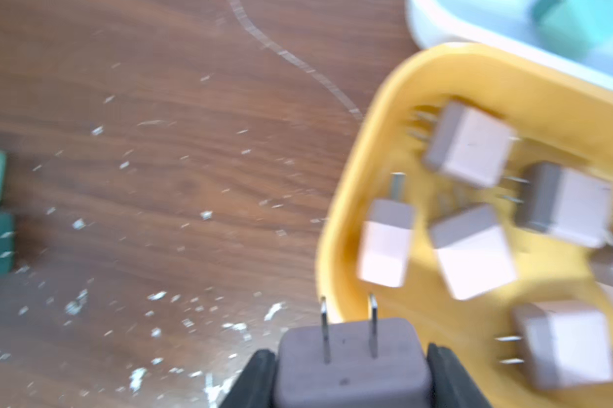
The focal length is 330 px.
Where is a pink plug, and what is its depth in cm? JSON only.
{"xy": [350, 395], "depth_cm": 7.5}
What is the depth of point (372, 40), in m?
0.260
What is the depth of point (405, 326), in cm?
8.7
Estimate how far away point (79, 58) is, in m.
0.276
